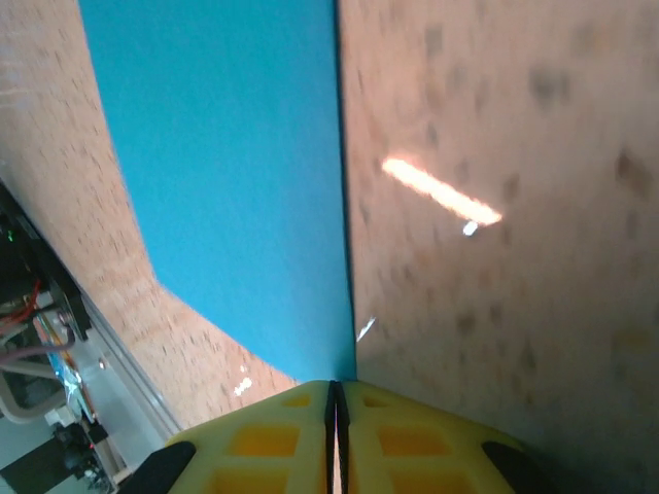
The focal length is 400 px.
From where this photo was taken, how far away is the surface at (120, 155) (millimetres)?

about 138mm

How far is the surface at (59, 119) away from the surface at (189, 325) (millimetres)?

about 110mm

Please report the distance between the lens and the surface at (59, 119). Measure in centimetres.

about 17.5cm

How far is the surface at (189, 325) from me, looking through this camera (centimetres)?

about 15.6cm

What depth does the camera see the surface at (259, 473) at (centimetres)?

about 5.7cm

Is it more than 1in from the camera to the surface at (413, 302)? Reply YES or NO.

YES

